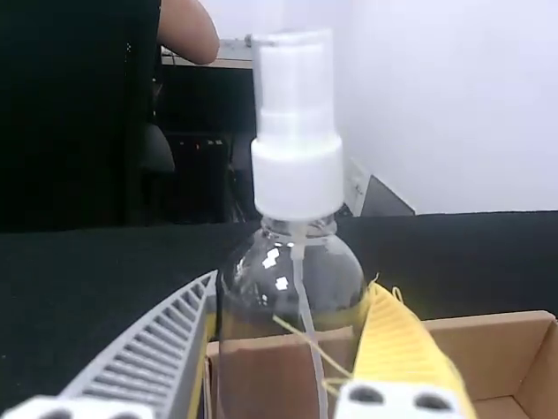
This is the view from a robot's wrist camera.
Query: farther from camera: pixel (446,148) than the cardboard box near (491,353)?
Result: yes
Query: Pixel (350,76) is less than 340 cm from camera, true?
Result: yes
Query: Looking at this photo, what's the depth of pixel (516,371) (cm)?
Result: It's 20 cm away.
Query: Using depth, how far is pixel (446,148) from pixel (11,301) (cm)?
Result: My estimate is 108 cm.
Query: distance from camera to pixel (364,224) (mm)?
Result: The depth is 353 mm.
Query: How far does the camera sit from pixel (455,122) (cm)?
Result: The depth is 106 cm.
